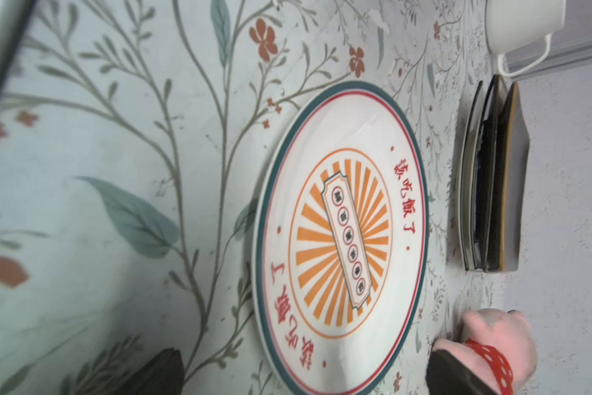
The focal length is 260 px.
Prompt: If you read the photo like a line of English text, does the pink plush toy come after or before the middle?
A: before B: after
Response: B

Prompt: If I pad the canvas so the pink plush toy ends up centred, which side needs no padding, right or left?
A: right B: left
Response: B

